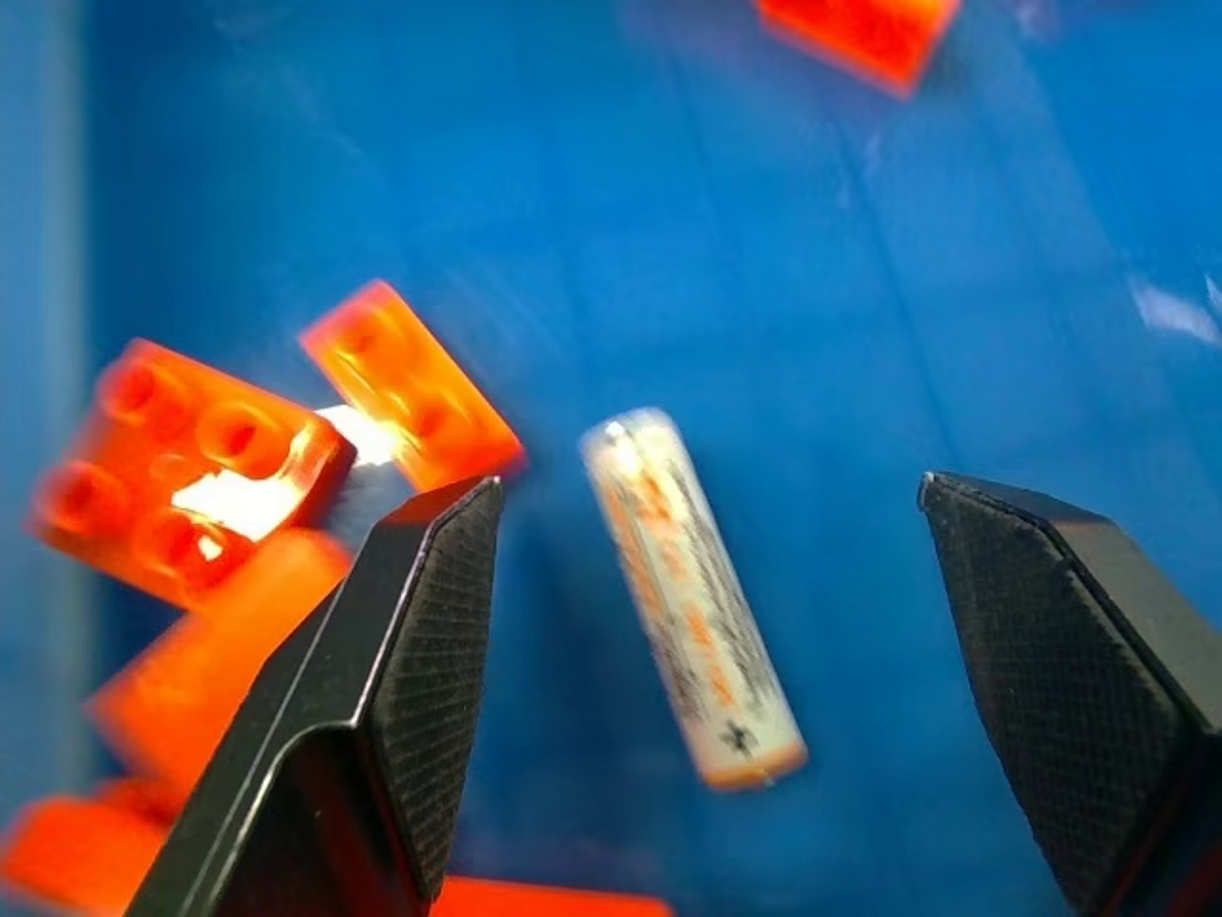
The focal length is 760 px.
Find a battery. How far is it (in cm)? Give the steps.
Position in the image: (692, 595)
Endpoints: (640, 620), (738, 581)
Size in the image = sqrt((738 - 640)^2 + (620 - 581)^2) = 105 px
True size: about 1.5 cm
Depth = focal length * true size / size in the image = 760 * 1.5 / 105 = 10.9 cm
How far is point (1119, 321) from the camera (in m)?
0.138
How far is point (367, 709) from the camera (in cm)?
5.9
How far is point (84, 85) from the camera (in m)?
0.132
